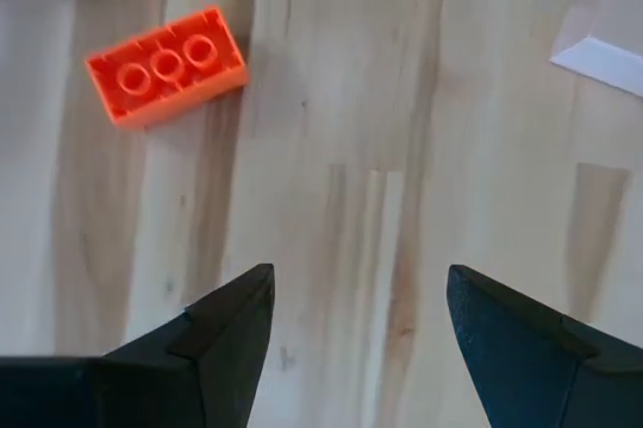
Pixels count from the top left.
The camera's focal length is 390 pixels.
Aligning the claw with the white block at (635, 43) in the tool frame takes 13 cm to the right and 7 cm up.
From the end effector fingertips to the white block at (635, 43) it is 18 cm.
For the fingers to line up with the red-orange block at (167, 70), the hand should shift 9 cm to the left.
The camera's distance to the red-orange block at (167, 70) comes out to 18 cm.
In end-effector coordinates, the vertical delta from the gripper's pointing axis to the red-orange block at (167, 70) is 6 cm up.
